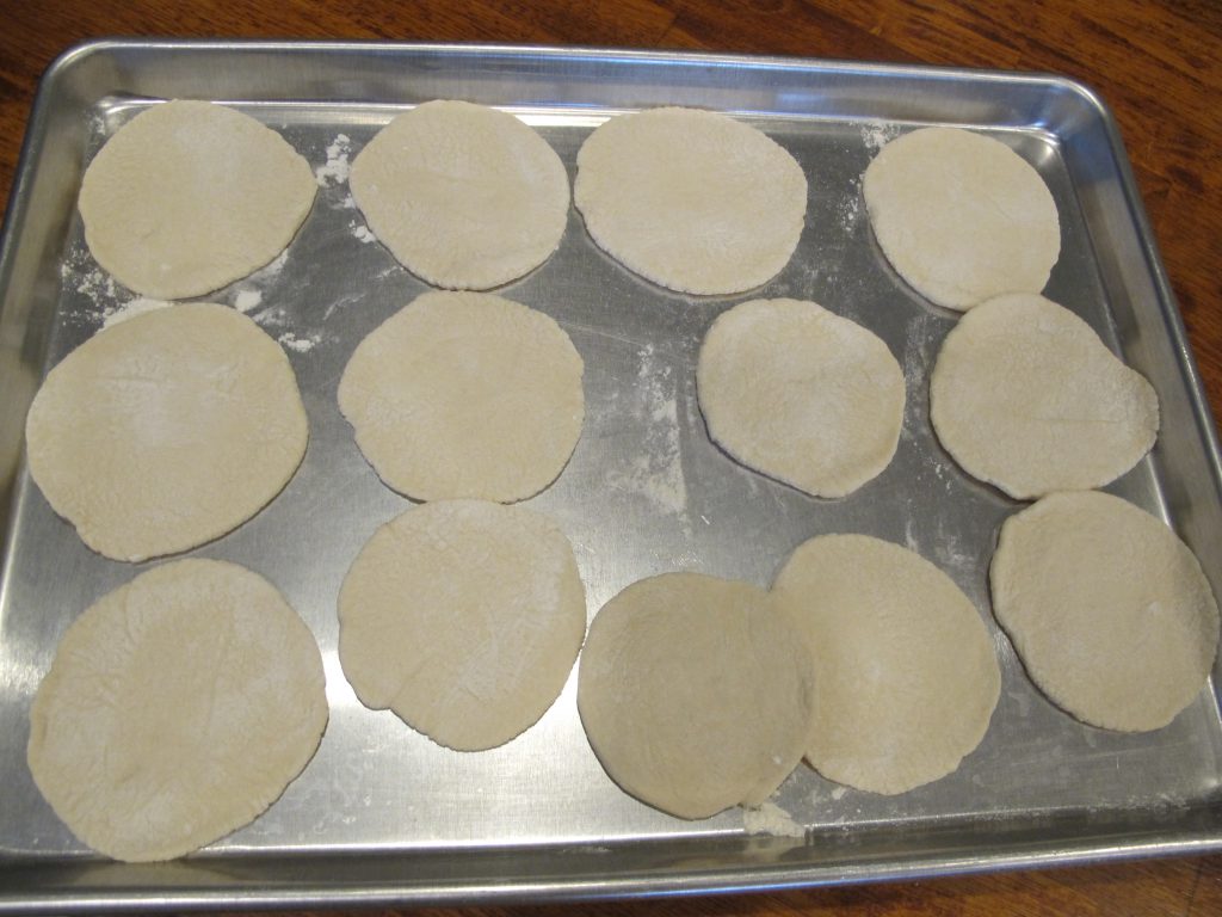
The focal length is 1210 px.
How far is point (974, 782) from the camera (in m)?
0.449
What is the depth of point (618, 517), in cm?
47.5
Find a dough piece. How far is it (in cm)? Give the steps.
Pixel: (176, 712)
Edge pixels: (68, 826), (284, 602)
Size in pixels = sqrt((284 - 68)^2 + (826 - 602)^2) = 311 px
Actual size ≈ 11.0 cm
Distance from the camera = focal length * actual size / size in pixels = 1210 * 11.0 / 311 = 42.8 cm
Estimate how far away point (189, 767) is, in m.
0.420
